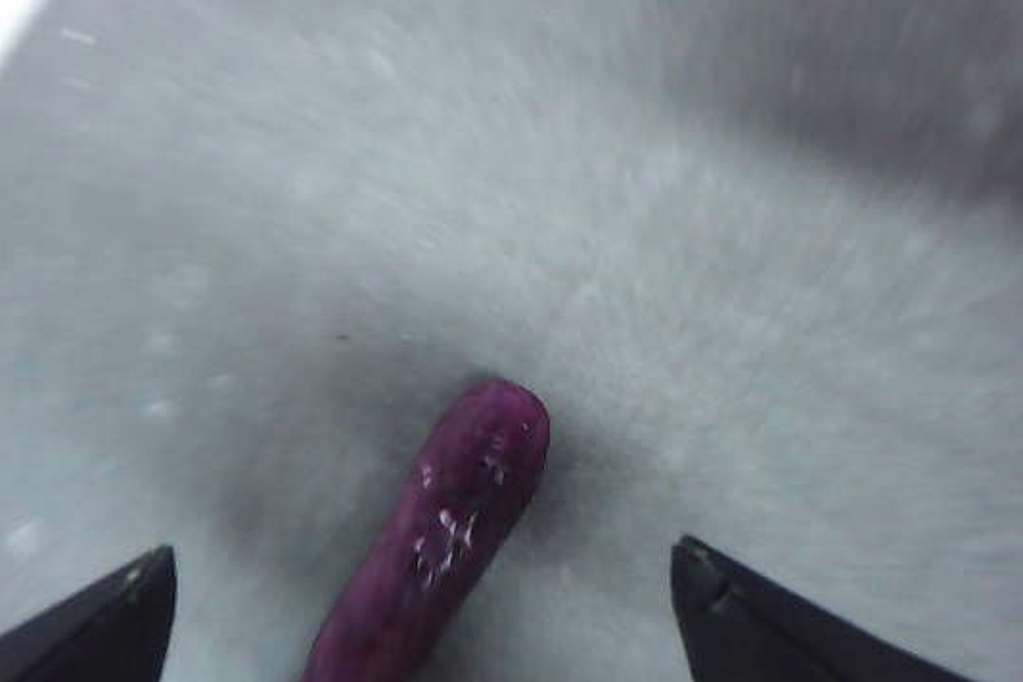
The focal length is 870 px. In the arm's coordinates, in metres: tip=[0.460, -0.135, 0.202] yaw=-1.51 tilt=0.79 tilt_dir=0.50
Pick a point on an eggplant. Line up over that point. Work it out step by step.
Eggplant: at (431, 558)
Going straight down, the gripper lands at: (645, 640)
Gap right in the picture: about -0.060 m
Gap up in the picture: about 0.027 m
Picture right, in the arm's axes = (cos(yaw), sin(yaw)) = (cos(-1.51), sin(-1.51)) = (0.061, -0.998)
Picture up, in the arm's axes = (-sin(yaw), cos(yaw)) = (0.998, 0.061)
Move = gap right * picture right + gap up * picture up = -0.060 * (0.061, -0.998) + 0.027 * (0.998, 0.061) = (0.023, 0.062) m
Goal = tip + move = (0.460, -0.135) + (0.023, 0.062) = (0.483, -0.073) m
Length of the move = sqrt(0.023^2 + 0.062^2) = 0.066 m
Lined up before moving (within 0.02 m)? 0.066 >= 0.02, so no
